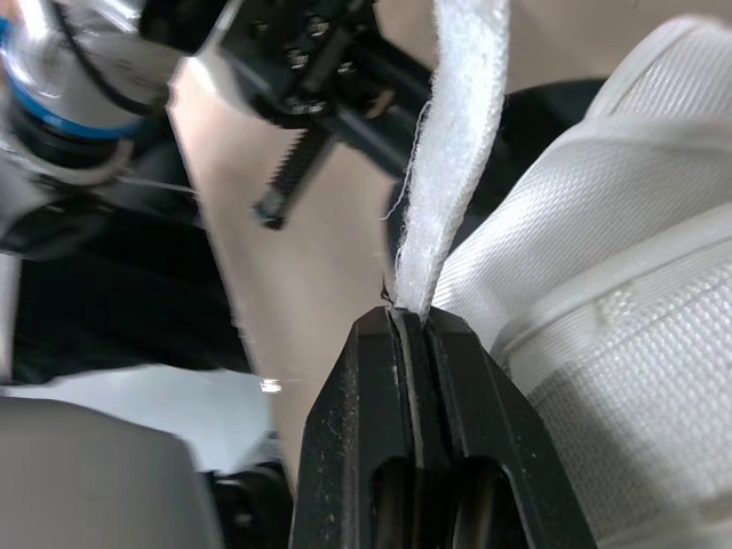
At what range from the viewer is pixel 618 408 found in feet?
0.222

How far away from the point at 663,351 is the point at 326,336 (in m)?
0.147

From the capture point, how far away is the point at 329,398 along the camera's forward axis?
66mm

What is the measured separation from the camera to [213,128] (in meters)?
0.305

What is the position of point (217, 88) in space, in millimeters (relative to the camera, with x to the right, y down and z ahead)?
(-50, -64, 150)

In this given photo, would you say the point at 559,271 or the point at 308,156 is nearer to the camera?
the point at 559,271

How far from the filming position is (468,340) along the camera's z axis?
7.6cm

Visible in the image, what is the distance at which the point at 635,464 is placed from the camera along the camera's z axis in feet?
0.214

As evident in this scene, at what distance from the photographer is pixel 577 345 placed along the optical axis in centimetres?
7.4

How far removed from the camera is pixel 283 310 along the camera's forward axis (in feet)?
0.732

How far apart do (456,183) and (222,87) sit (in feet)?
0.351

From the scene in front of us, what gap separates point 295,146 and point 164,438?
0.659 feet

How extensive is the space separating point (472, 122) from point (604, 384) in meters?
0.045

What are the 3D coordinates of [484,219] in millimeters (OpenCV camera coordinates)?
(36, -17, 135)

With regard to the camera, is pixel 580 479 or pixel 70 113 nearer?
pixel 580 479

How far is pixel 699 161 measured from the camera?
98mm

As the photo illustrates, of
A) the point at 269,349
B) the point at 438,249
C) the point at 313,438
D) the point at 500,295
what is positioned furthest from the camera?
the point at 269,349

